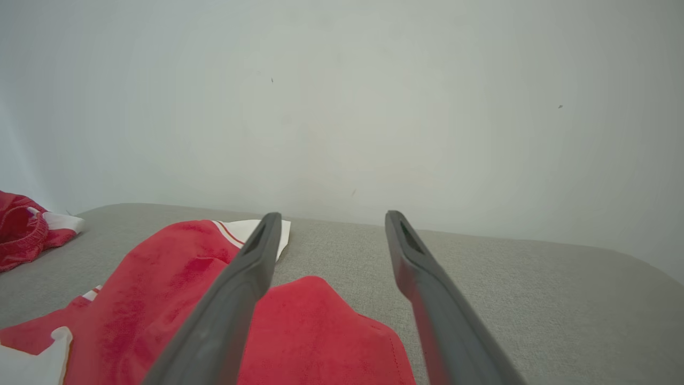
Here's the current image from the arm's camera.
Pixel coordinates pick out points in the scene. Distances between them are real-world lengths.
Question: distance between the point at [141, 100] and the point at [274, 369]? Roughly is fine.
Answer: about 77 cm

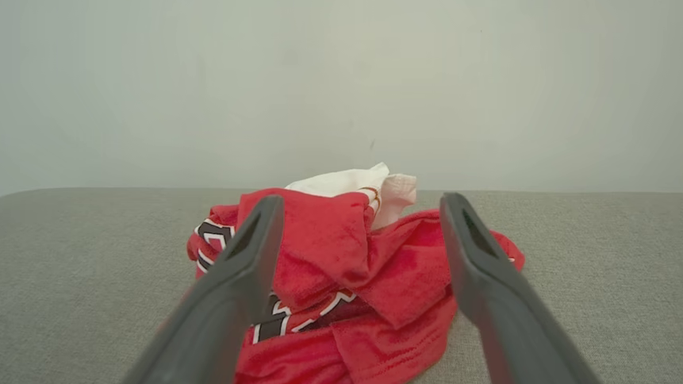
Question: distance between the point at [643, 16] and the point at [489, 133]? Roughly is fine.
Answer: about 24 cm

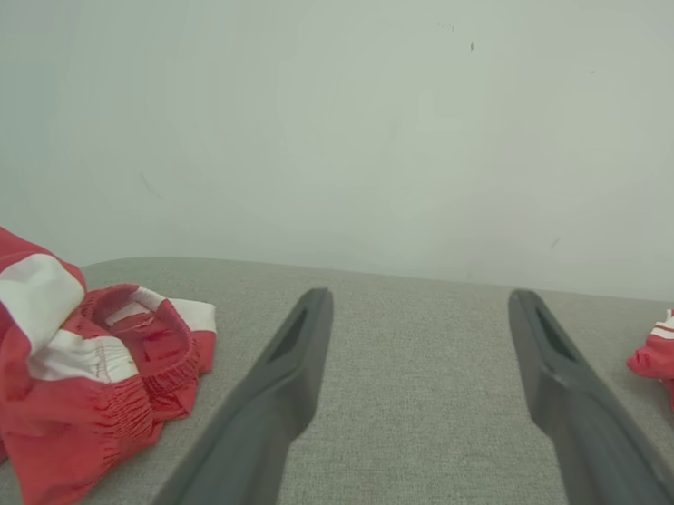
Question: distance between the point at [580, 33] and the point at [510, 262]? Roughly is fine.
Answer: about 32 cm

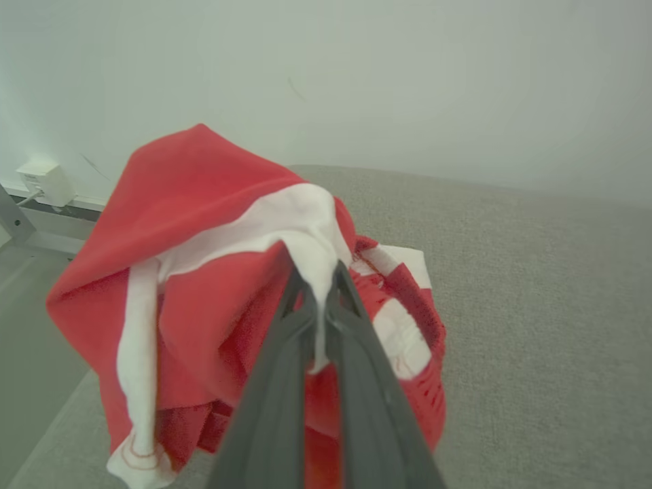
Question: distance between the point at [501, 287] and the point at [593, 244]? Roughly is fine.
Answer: about 10 cm

